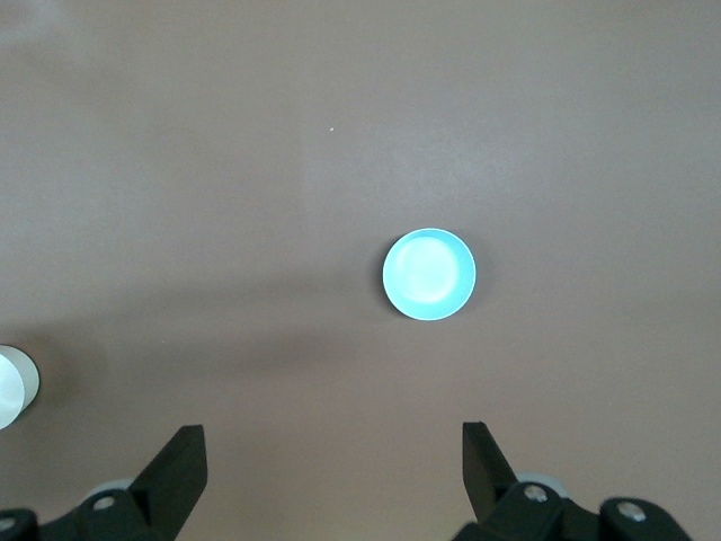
Input: How wide should I open the fingers to get around the blue bowl at column 429, row 267 (inches)? Roughly is fine. Digits only.
Output: 5
Input: Camera distance of the blue bowl at column 429, row 267 (inches)? Roughly is fine. Digits only.
Output: 24
